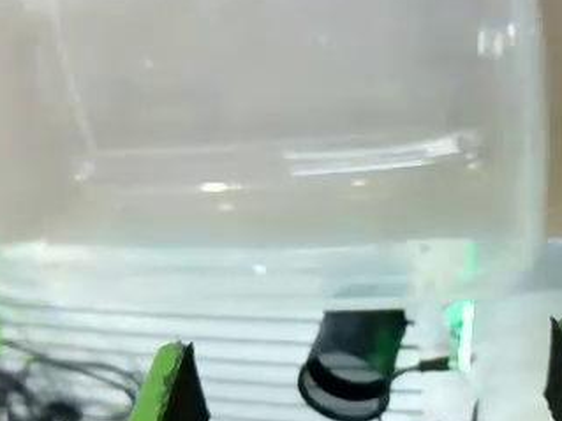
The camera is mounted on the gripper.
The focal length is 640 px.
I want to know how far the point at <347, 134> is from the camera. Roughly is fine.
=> roughly 36 centimeters
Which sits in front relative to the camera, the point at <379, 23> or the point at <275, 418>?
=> the point at <379, 23>
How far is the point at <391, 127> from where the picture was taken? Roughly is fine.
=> roughly 35 centimeters
